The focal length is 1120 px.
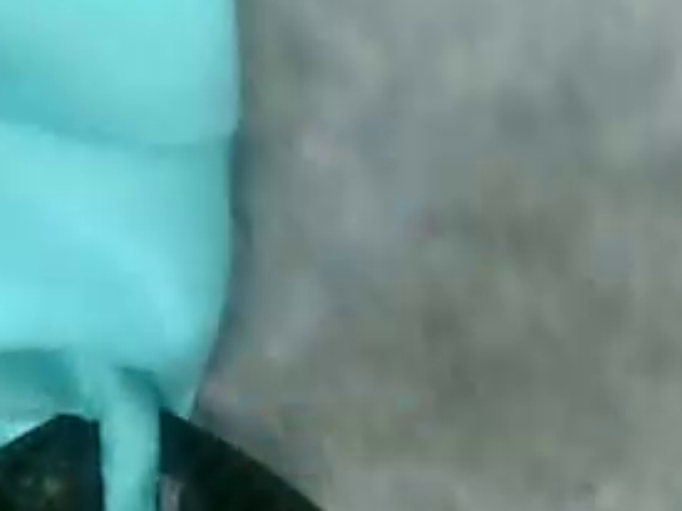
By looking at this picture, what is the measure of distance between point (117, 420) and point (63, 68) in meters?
0.042

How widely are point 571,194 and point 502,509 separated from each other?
43 mm

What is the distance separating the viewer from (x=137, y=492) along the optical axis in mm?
129

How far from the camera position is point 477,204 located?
11.1cm

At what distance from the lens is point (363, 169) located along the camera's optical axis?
109 millimetres

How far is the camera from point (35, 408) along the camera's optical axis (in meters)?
0.125

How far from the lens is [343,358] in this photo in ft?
0.400

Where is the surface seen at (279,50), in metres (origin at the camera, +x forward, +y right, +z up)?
(0.102, -0.006, 0.018)

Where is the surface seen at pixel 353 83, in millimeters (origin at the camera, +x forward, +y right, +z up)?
(104, 1, 16)

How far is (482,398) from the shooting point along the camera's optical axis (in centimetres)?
12.4

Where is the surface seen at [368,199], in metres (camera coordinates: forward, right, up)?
(0.111, 0.003, 0.005)

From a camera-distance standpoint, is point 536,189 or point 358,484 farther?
point 358,484

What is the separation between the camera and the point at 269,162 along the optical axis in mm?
109

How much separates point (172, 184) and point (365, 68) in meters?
0.022

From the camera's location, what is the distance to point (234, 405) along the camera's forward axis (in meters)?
0.125

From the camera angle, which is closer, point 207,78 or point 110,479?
point 207,78

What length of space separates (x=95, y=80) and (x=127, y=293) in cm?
2.4

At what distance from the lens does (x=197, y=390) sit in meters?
0.124

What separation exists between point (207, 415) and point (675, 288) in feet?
0.165

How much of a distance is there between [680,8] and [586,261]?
26 mm

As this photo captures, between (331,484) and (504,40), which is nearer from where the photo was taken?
(504,40)
